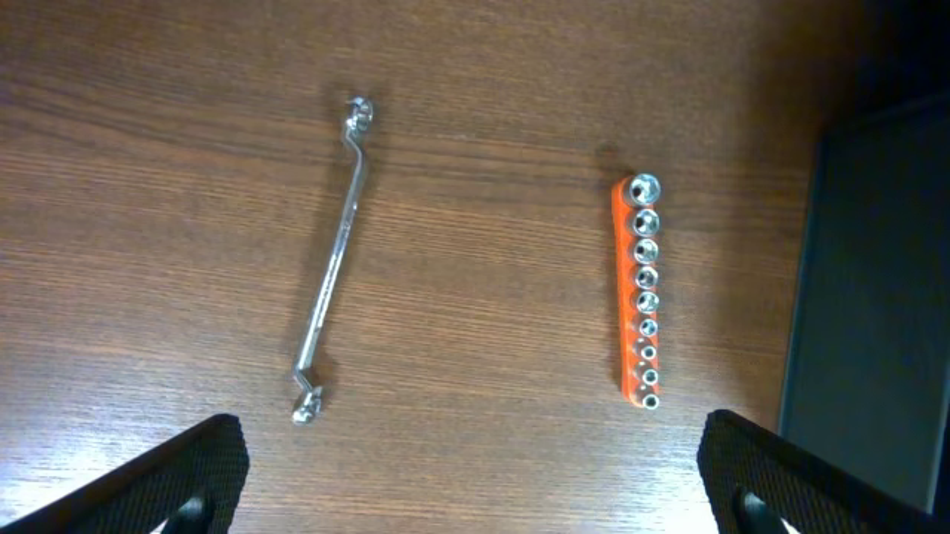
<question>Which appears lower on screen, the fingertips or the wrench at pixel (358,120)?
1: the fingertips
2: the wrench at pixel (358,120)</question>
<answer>1</answer>
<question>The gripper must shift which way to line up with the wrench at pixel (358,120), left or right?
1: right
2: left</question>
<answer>2</answer>
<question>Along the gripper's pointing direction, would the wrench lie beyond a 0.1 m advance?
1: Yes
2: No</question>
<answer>1</answer>
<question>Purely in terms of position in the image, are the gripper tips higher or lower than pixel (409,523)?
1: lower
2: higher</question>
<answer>2</answer>
